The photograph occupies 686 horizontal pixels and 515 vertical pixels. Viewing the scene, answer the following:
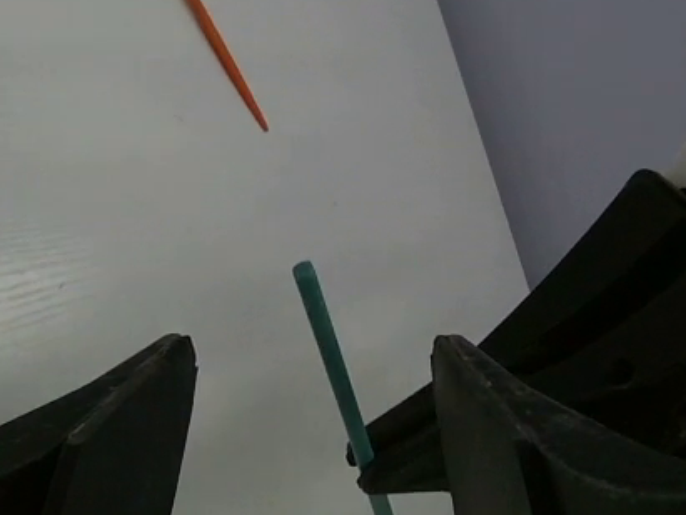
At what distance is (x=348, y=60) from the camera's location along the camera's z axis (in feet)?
1.777

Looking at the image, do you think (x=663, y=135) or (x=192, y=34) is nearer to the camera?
(x=192, y=34)

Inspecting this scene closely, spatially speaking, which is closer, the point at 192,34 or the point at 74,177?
the point at 74,177

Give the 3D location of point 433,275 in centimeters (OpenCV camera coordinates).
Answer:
(7.7, 1.6, 56.3)

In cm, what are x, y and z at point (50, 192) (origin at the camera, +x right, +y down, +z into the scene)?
(-13.7, -3.0, 30.5)

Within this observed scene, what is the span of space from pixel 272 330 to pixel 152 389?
0.910ft

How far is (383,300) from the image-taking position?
0.494 metres

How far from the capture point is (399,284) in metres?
0.519

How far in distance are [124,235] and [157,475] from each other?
228 mm

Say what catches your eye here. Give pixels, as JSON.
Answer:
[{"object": "teal stick", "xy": [337, 377]}]

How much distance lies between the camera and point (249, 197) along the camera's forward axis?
0.409m

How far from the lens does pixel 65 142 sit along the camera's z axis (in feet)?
1.041

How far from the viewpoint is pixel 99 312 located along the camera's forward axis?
1.009 feet

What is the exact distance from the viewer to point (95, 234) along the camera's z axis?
31.7cm

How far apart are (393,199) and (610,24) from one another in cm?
35.1

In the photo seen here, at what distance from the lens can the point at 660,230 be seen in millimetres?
187

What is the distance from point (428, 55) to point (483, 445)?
615mm
